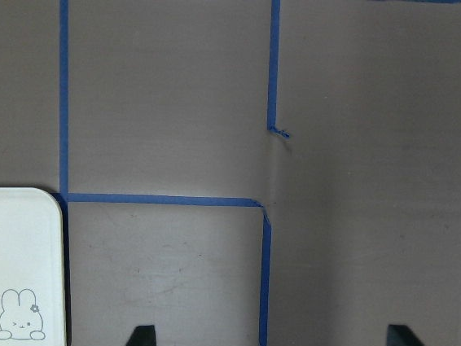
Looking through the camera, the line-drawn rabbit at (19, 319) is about 17.8 inches away.
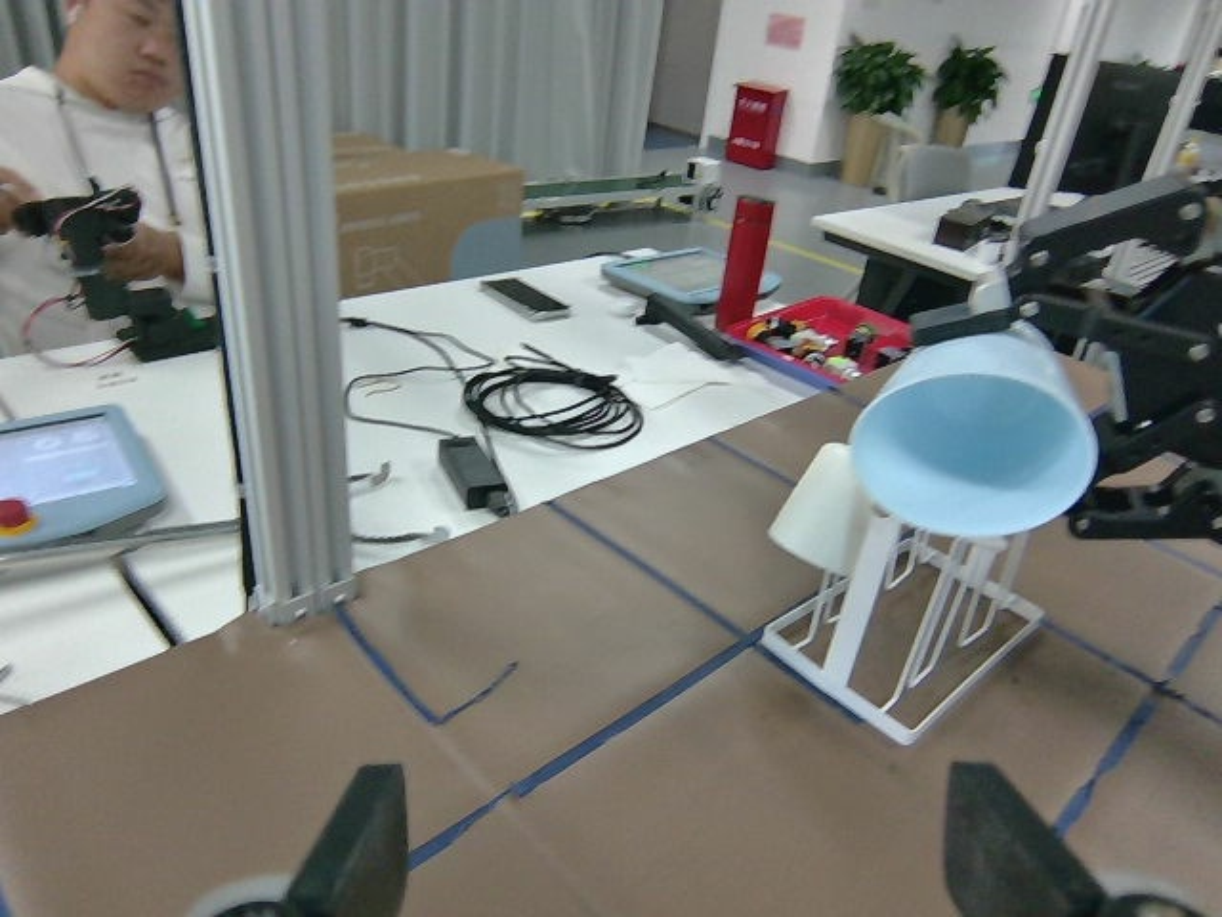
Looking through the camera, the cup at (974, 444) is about 15.7 inches away.
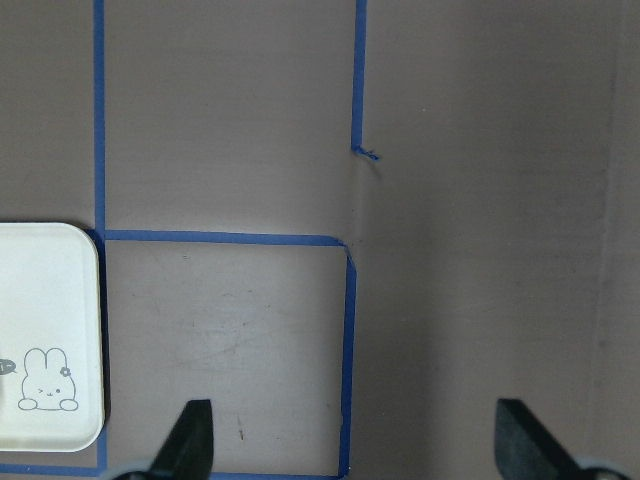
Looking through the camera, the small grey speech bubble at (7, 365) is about 17.7 inches away.
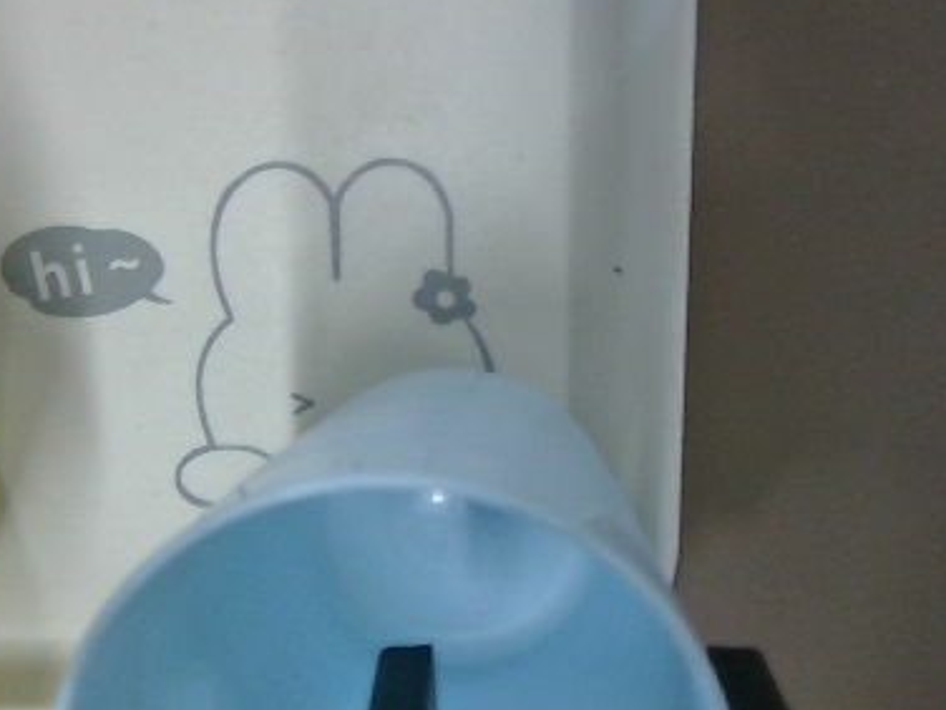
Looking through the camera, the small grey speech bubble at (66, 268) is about 8.0 inches away.
